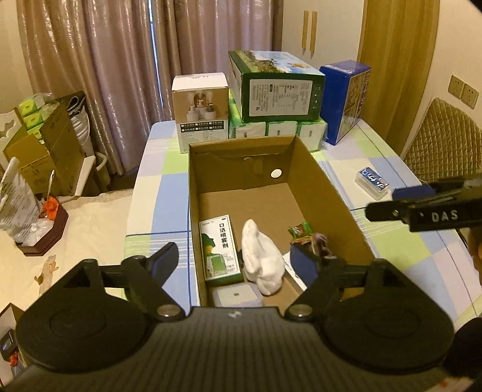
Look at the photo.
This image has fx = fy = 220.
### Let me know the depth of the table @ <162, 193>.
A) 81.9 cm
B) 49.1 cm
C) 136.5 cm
B) 49.1 cm

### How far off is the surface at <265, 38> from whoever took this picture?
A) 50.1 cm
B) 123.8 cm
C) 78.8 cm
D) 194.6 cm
B) 123.8 cm

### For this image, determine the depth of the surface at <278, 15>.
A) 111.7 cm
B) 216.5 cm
A) 111.7 cm

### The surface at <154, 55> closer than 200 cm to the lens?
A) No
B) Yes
B) Yes

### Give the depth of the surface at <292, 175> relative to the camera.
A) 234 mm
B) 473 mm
B) 473 mm

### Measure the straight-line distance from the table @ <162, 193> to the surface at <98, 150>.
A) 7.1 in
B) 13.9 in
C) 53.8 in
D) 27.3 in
C) 53.8 in

